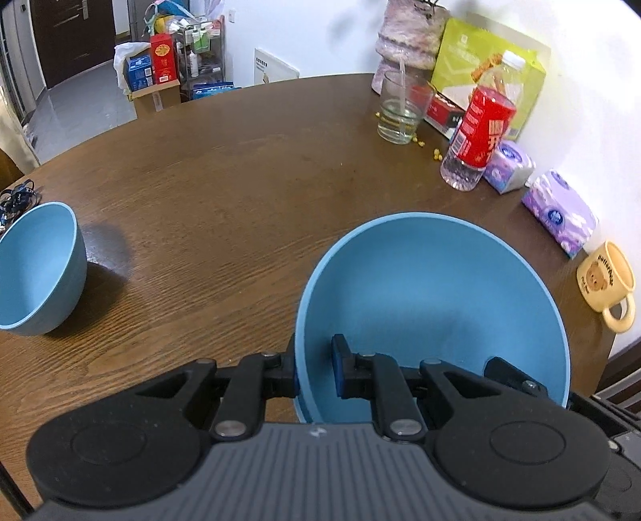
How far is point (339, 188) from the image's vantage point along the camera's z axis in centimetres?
37.3

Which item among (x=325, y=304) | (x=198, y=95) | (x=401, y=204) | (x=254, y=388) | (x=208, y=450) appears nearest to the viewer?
(x=208, y=450)

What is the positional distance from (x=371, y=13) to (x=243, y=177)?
637 mm

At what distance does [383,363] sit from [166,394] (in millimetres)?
70

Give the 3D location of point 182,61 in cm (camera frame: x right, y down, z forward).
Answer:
(-85.0, -127.4, 137.7)

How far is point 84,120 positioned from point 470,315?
10.010ft

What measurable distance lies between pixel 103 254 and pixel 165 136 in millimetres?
238

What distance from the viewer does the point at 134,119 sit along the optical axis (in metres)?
1.76

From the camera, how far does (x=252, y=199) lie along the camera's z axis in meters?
0.35

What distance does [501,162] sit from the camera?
387 millimetres

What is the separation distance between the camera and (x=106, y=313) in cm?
24.3

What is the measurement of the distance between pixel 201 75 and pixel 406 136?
1.77m

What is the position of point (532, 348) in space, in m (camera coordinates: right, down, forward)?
(0.124, 0.047, 0.138)

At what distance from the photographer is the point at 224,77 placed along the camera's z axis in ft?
5.36

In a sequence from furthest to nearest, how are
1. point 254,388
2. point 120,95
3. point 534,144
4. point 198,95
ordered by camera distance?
1. point 120,95
2. point 198,95
3. point 534,144
4. point 254,388

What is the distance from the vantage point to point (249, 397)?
0.234 feet

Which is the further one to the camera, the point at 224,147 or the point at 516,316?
the point at 224,147

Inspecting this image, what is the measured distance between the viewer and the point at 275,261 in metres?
0.30

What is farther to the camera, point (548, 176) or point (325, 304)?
point (548, 176)

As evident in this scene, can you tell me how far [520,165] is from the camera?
37.8 centimetres

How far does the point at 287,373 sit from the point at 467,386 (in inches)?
2.31

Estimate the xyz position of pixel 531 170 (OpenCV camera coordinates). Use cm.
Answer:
(36.8, -17.0, 40.4)

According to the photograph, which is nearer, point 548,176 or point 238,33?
point 548,176
